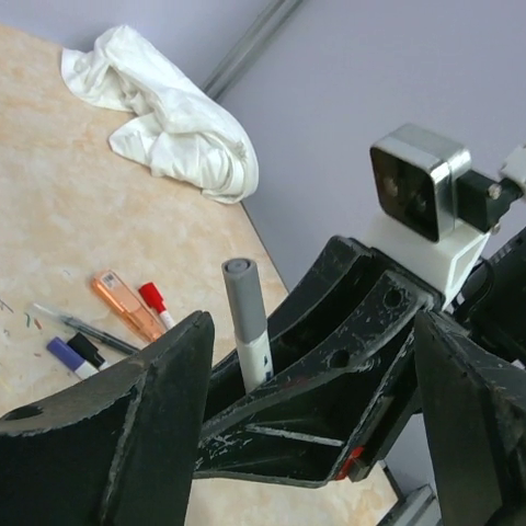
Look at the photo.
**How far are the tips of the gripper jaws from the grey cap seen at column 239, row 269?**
Approx. 1.3 inches

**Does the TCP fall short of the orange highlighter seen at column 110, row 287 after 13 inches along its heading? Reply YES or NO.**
NO

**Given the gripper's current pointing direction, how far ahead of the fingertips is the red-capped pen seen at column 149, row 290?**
Approx. 8.0 inches

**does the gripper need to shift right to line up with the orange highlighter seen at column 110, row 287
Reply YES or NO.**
NO

